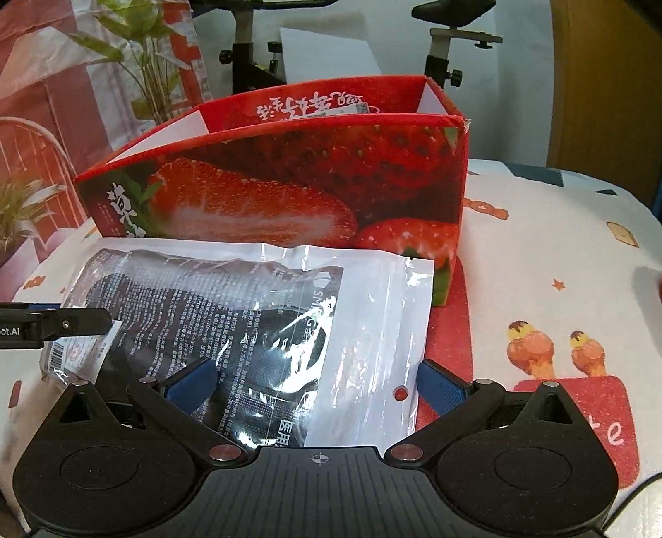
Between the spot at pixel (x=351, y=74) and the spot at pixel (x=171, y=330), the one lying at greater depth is the spot at pixel (x=351, y=74).
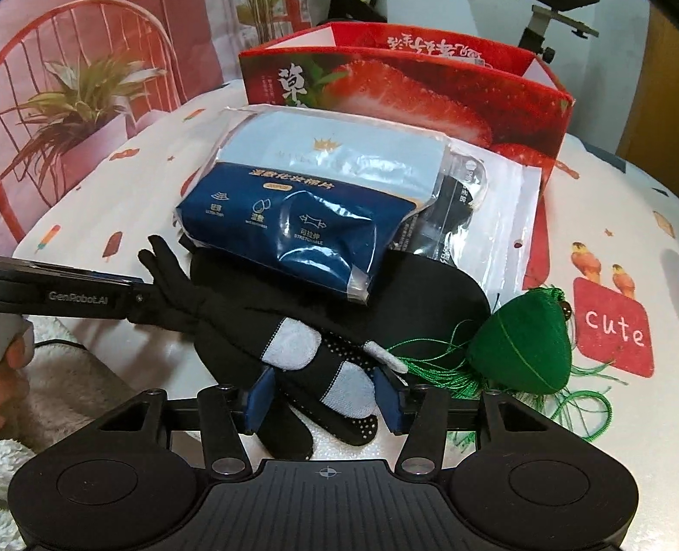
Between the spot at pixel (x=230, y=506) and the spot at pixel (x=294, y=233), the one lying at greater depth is the spot at pixel (x=294, y=233).
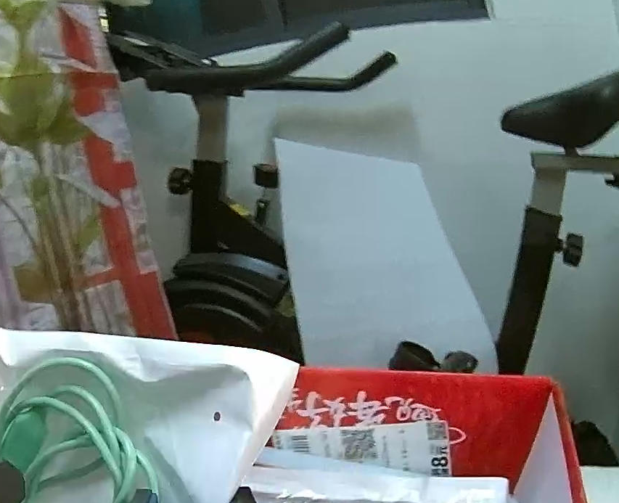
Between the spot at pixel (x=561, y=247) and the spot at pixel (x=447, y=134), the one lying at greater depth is the spot at pixel (x=447, y=134).
